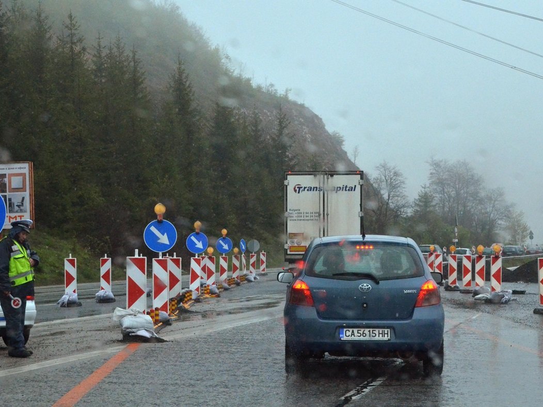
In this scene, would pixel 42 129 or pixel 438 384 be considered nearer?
pixel 438 384

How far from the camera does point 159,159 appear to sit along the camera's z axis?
5786 centimetres

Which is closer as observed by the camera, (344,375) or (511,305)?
(344,375)

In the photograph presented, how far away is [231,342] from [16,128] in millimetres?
35298

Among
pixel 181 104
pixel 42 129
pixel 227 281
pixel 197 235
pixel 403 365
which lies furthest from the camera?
pixel 181 104

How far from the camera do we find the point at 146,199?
53754mm

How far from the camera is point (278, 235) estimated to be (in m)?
76.9

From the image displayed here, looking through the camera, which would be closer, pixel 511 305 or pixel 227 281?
pixel 511 305

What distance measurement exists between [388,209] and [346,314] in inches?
2469

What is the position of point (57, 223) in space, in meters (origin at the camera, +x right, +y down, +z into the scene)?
(-12.47, 1.17, 46.06)

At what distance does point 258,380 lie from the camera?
8.15 meters

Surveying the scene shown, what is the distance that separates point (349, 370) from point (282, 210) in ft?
228

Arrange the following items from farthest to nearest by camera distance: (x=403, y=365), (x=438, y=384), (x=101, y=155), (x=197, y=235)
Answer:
1. (x=101, y=155)
2. (x=197, y=235)
3. (x=403, y=365)
4. (x=438, y=384)

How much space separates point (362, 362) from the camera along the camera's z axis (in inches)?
381

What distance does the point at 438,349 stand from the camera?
8.40 metres

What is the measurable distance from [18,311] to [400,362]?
4.78 metres

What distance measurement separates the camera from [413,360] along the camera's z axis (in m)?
9.85

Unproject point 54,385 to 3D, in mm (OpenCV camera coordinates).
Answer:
(-2137, 1794, 7804)

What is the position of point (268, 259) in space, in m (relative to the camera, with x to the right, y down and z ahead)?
(-0.30, 4.91, 70.01)

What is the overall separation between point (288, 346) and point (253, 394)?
1.42 m

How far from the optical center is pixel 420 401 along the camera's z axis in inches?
280

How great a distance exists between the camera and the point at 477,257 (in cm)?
2315

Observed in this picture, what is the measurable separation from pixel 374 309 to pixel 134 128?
49114mm
